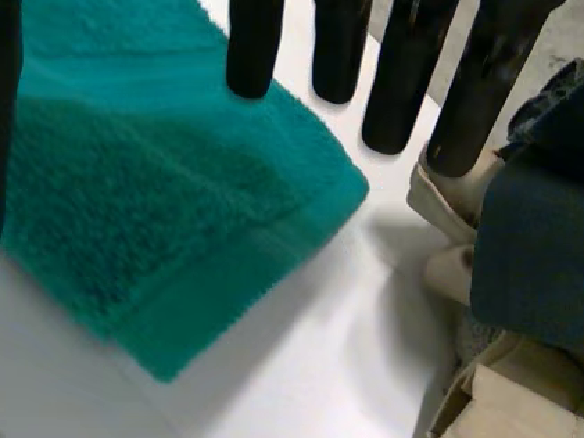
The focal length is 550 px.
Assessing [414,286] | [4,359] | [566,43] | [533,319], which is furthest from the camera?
[566,43]

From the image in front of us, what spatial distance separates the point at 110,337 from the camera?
13.2 centimetres

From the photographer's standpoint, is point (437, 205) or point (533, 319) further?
point (437, 205)

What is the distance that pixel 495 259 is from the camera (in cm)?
16.9

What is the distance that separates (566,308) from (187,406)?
4.35 inches

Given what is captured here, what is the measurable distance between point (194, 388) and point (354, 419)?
0.199ft

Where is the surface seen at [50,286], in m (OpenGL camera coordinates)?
(-0.061, -0.017, -0.133)

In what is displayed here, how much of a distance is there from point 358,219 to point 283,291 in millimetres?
90

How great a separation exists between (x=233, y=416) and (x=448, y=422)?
7.3 cm

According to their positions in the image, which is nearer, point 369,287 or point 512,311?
point 512,311

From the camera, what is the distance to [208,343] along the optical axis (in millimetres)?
153

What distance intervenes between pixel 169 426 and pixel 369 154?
234 mm

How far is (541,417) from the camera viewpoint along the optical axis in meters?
0.17

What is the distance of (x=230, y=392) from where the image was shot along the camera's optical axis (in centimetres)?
14.9

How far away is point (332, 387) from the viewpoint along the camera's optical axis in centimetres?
17.9

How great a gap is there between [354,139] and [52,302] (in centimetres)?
24.1

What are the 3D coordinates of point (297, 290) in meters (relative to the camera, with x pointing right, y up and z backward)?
(0.002, -0.026, -0.200)

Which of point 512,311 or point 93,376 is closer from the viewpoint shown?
point 93,376

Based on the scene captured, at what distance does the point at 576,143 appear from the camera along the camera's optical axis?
0.561 ft

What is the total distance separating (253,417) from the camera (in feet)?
0.49

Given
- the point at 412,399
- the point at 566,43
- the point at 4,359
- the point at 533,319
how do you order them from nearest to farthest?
1. the point at 4,359
2. the point at 533,319
3. the point at 412,399
4. the point at 566,43

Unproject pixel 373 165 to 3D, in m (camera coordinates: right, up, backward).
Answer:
(0.047, 0.031, -0.325)

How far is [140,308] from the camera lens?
0.14 metres
